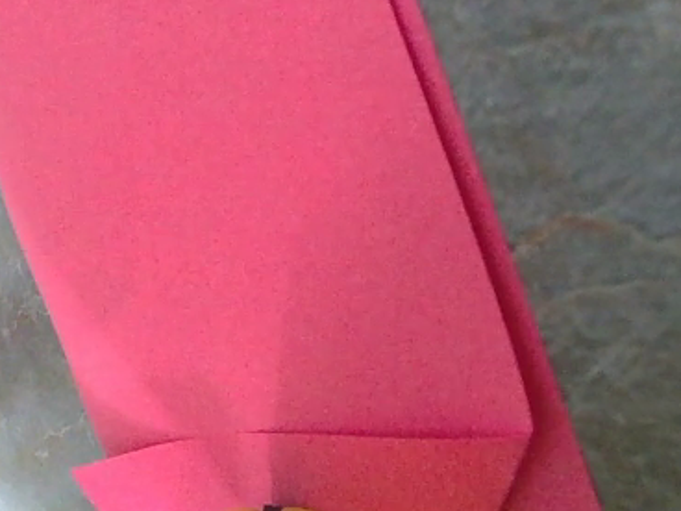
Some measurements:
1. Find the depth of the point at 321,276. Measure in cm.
7.5 cm.
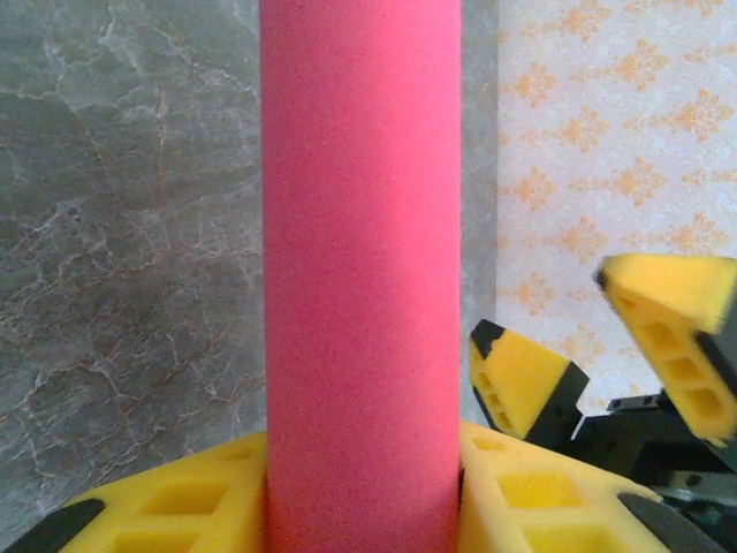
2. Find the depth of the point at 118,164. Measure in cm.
14.2 cm.
